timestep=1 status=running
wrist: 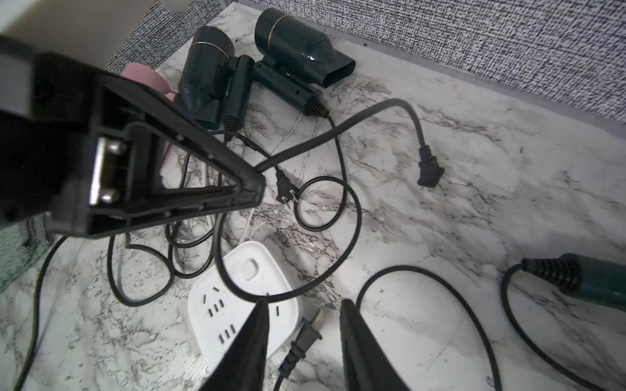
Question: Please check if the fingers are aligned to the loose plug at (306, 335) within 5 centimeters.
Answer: No

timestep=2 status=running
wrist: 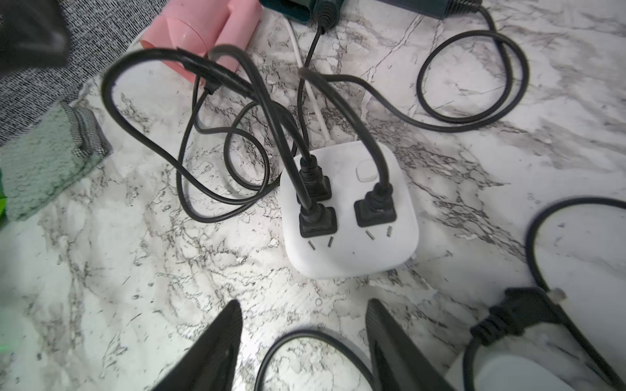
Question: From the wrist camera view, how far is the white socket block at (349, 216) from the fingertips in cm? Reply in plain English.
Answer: Distance is 8.1 centimeters.

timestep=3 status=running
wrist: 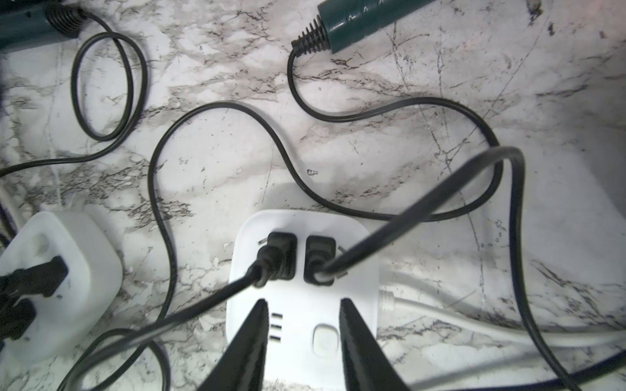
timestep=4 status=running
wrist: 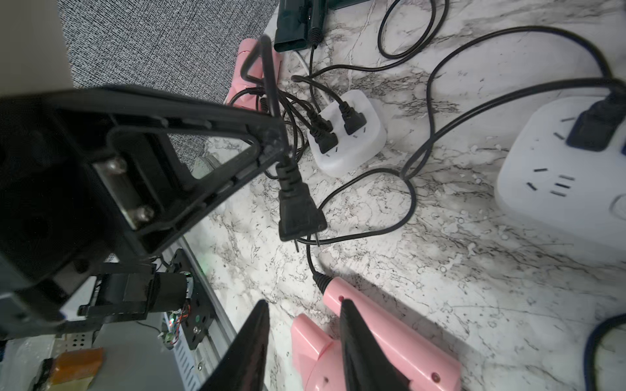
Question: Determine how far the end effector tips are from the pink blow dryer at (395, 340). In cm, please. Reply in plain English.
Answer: That's about 14.0 centimeters.

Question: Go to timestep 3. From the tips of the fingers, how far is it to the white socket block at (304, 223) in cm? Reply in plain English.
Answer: About 5.9 centimeters.

